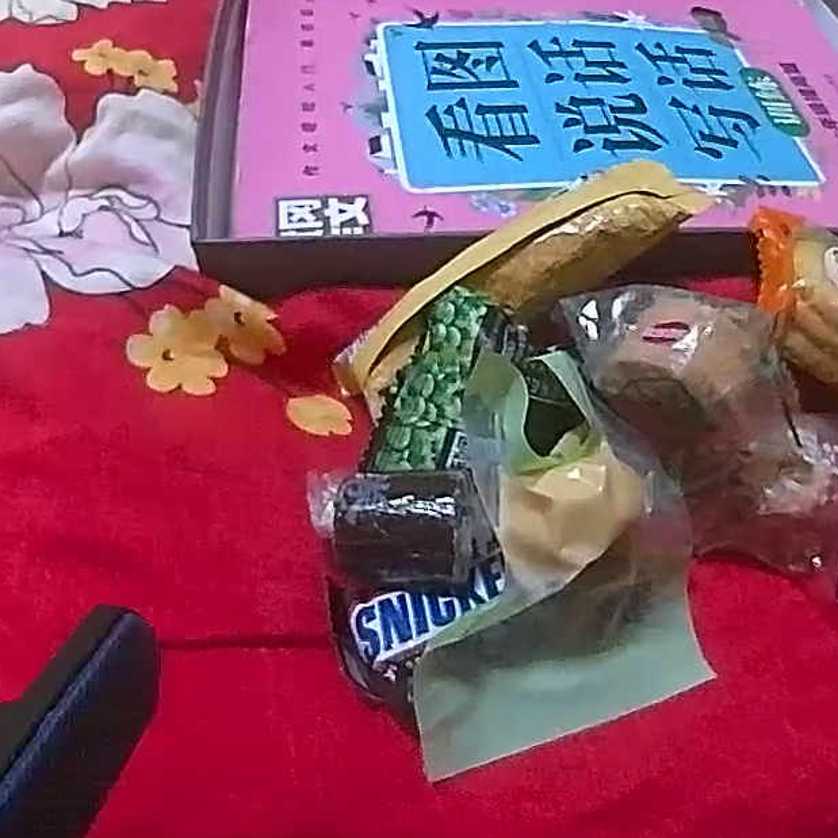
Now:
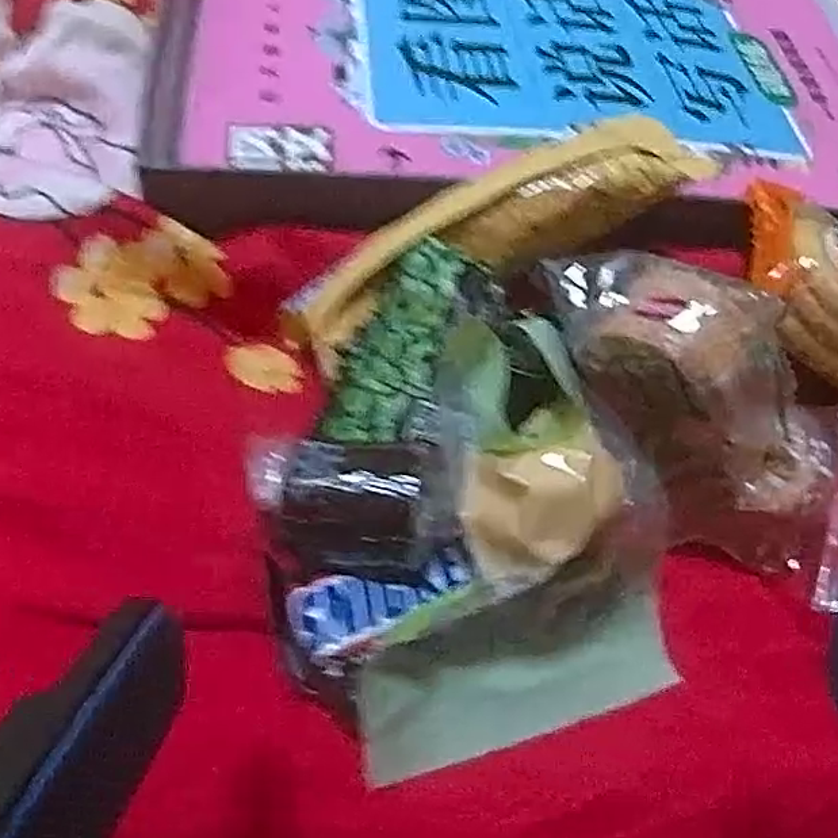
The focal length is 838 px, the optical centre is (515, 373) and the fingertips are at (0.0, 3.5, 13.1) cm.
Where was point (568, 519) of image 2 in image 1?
[589, 525]
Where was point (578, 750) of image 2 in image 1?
[621, 743]
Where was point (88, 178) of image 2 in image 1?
[149, 254]
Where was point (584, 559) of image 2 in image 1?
[608, 562]
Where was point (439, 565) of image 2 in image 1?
[483, 577]
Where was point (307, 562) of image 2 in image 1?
[366, 581]
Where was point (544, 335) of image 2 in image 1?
[563, 366]
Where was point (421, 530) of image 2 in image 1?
[463, 546]
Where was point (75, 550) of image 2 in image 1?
[158, 585]
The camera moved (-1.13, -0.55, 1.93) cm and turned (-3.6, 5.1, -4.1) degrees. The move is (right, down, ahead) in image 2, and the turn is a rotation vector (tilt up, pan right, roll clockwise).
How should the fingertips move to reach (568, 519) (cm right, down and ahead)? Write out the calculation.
Same point in image 1: (589, 525)
Lens distortion: small
With the camera's turn undone = (589, 525) rotated by (3.6, -5.1, 4.1) degrees = (505, 473)
Parallax in x = 505 - 568 = -63 px
Pixels from centre = 505 - 515 = -10 px
Depth = (focal length × move right - pixels from centre × move ahead) / parallax = (838 × (-1.13) - (-10) × 1.93) / (-63) = (-946.94 - (-19.3)) / (-63) = -927.64 / (-63) = 14.7 cm
Right of the camera = (x - centre x) × depth / focal length = (568 - 515) × 14.7 / 838 = 0.9 cm
Down from the camera = (y - centre y) × depth / focal length = (519 - 373) × 14.7 / 838 = 2.6 cm
From the fingertips = (right, down, depth) - fingertips = (0.9, 2.6, 14.7) - (0.0, 3.5, 13.1) = (0.9, -0.9, 1.6) cm
Between the fingers? no
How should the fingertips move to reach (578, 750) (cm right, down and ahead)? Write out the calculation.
Same point in image 1: (621, 743)
Lens distortion: large, but it has little effect on this depth
With the camera's turn undone = (621, 743) rotated by (3.6, -5.1, 4.1) degrees = (520, 684)
Parallax in y = 684 - 750 = -66 px
Pixels from centre = 684 - 373 = 311 px
Depth = (focal length × move down - pixels from centre × move ahead) / parallax = (838 × (-0.55) - 311 × 1.93) / (-66) = (-460.9 - 600.23) / (-66) = -1061.13 / (-66) = 16.1 cm
Right of the camera ≈ 1.3 cm
Down from the camera ≈ 7.8 cm
From the fingertips = (right, down, depth) - fingertips = (1.3, 7.8, 16.1) - (0.0, 3.5, 13.1) = (1.3, 4.3, 3.0) cm
Between the fingers? no
